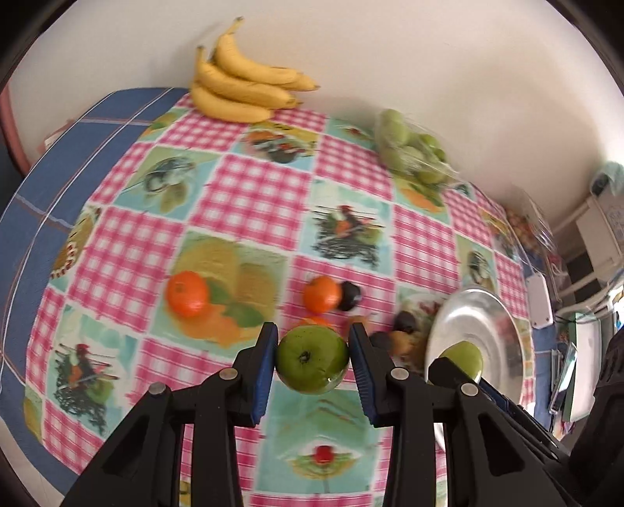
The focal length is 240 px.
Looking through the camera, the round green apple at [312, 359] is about 0.094 metres away.
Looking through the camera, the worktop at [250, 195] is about 0.274 metres away.
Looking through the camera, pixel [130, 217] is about 0.219 metres away.
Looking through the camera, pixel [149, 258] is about 0.209 metres away.
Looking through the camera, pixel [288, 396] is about 0.193 metres away.
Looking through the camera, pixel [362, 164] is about 0.357 metres away.
